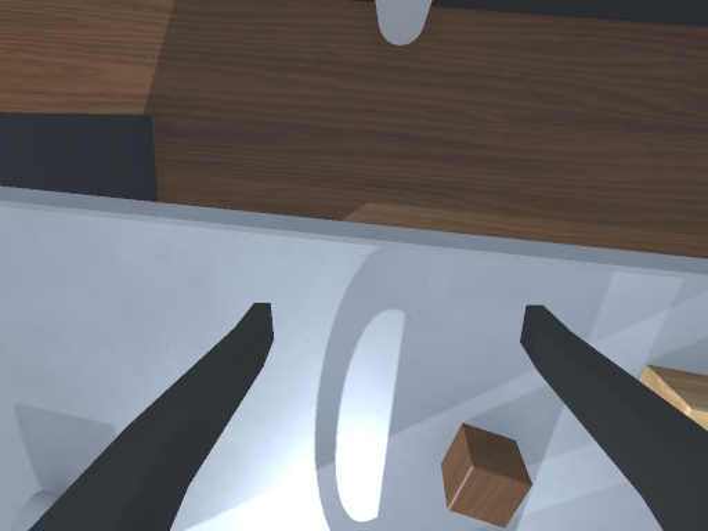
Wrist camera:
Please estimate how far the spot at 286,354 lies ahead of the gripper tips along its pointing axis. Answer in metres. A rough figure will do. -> Roughly 0.03 m
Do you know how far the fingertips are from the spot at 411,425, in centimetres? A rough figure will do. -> Roughly 8 cm
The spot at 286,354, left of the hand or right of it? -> Left
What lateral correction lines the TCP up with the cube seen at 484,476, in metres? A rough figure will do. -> 0.04 m right
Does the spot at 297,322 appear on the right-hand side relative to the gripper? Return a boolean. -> False
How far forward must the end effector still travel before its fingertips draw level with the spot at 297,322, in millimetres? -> Roughly 34 mm
